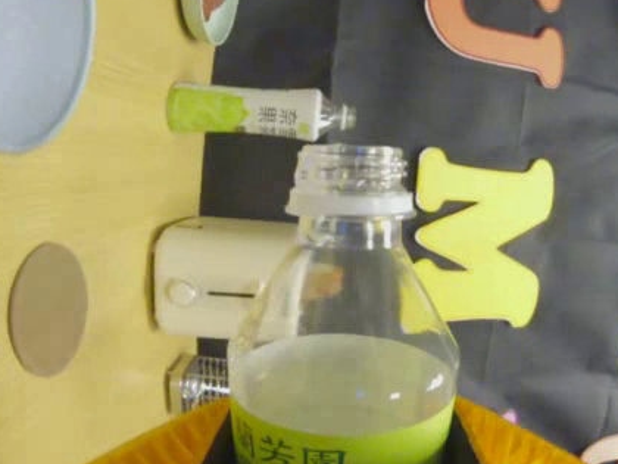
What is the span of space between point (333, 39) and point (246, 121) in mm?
319

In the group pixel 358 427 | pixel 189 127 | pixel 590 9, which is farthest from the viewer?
pixel 590 9

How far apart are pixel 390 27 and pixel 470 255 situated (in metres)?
0.482

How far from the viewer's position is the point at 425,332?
0.107 m

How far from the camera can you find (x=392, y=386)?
99 millimetres

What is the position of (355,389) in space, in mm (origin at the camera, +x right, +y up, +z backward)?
(10, -40, -98)

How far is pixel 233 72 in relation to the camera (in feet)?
2.338

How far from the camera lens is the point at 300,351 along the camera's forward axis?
103mm

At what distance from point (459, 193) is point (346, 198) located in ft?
2.425

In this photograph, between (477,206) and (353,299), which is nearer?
(353,299)

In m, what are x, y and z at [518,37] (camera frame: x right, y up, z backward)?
(0.378, 0.407, -0.736)

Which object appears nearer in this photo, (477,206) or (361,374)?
(361,374)

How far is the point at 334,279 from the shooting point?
10.9 centimetres

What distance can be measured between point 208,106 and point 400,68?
1.268ft

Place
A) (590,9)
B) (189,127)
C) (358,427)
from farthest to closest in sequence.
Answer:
(590,9) > (189,127) > (358,427)

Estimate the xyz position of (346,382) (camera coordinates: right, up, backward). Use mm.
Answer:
(8, -38, -99)

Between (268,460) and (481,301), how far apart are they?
32.32 inches

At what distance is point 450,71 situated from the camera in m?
0.742

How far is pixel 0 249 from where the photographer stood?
25.0 cm

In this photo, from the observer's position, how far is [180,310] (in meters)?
0.499

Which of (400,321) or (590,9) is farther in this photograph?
(590,9)

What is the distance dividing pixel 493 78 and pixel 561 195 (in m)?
0.284

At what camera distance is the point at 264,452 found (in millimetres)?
103
